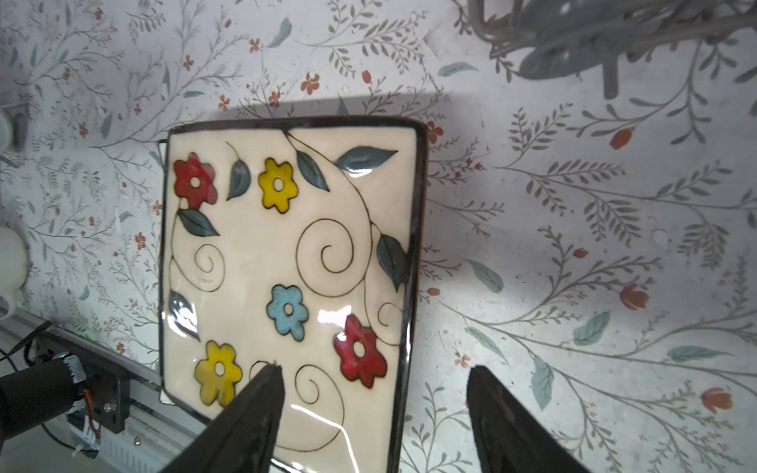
> Vertically, in the tool's frame, how far is it from the tool tip's line to the frontmost plate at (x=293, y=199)? Use inches. Number only. Positive means down.
-1.0
> Compute the lateral displacement of the frontmost plate from the center of the fingertips. Use inches. Number only. Count right as positive.
-2.1
> How far ahead of your fingertips is the frontmost plate, counting only the way the gripper faces? Use inches. Number only.
4.1
